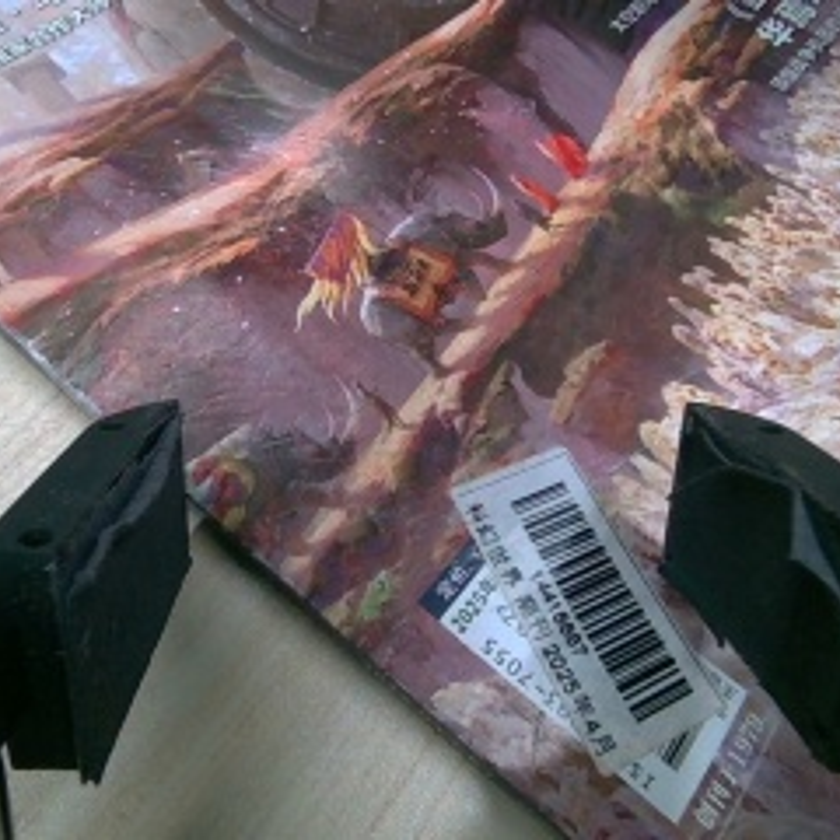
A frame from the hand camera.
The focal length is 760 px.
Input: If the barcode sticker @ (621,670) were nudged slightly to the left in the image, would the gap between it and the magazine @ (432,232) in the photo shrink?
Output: yes
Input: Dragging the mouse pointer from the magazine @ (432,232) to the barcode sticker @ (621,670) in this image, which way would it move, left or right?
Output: right
